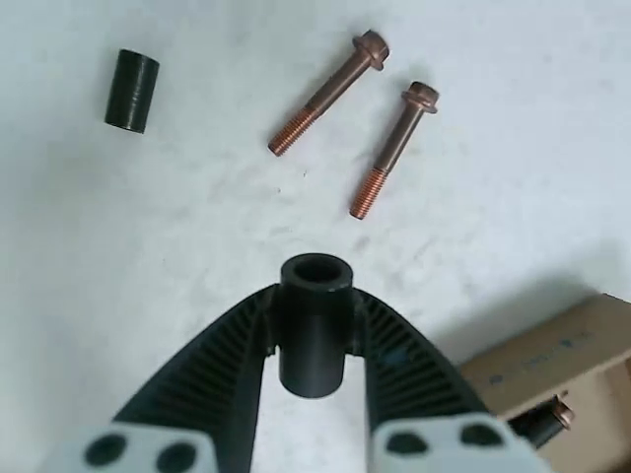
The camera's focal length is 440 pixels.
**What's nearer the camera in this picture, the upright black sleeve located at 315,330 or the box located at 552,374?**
Going with the upright black sleeve.

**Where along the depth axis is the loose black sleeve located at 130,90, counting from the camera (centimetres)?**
The camera is 19.6 cm from the loose black sleeve located at 130,90.

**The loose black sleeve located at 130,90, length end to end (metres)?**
Around 0.033 m, longest side.

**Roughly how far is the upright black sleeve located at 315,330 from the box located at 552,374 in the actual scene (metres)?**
Roughly 0.181 m in a straight line.

